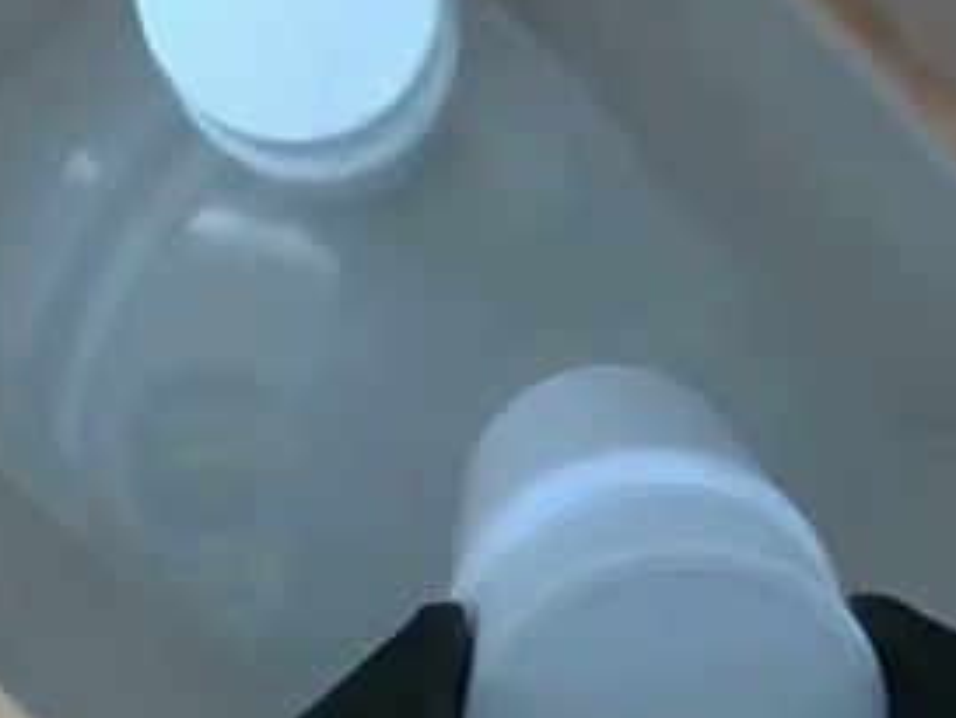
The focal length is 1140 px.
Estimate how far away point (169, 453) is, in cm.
20.6
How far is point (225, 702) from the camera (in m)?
0.206
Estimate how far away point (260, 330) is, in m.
0.205
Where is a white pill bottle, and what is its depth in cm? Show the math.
Position in the image: (660, 674)
Edge pixels: (474, 661), (866, 638)
Apparent size = √((866 − 474)² + (661 − 638)²) = 393 px
True size ≈ 3.2 cm
Distance = focal length × true size ÷ apparent size = 1140 × 3.2 ÷ 393 = 9.3 cm
